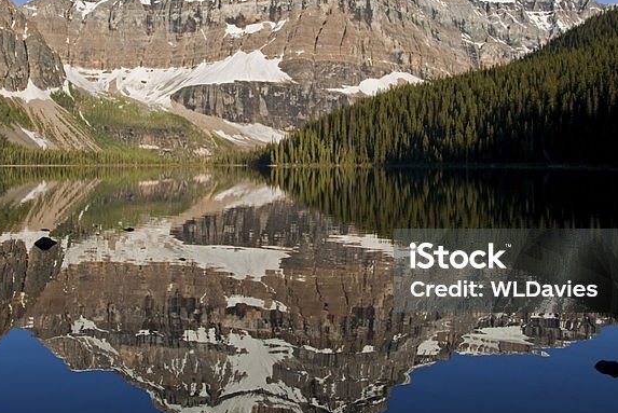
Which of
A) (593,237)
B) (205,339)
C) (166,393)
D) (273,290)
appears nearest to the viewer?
(166,393)

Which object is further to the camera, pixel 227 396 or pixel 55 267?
pixel 55 267

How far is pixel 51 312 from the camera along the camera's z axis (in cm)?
2989

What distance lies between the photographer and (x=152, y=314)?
98.3 feet

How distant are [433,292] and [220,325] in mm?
10180

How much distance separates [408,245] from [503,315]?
19.3 m

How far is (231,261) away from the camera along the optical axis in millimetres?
43769

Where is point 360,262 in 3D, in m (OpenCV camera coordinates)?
(2.53, 2.75, 42.16)

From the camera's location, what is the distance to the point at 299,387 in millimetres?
22077

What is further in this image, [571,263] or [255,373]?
[571,263]

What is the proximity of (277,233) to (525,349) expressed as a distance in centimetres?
3347

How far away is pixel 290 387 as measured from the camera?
2193 centimetres

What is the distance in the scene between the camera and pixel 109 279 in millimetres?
36803

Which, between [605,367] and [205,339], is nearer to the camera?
[605,367]

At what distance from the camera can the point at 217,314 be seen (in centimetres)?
3040

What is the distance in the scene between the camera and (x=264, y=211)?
77700 mm

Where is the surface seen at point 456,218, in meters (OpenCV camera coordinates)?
(10.51, 0.83, 61.01)

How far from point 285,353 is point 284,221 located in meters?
41.5

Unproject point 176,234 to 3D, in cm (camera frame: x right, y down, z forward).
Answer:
(-897, 189, 5742)

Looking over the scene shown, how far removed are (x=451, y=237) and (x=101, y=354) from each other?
1146 inches

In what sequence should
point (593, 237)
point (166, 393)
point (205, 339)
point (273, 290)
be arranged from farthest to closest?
point (593, 237)
point (273, 290)
point (205, 339)
point (166, 393)

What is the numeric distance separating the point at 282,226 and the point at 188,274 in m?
23.5

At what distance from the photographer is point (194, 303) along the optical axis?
3241 centimetres
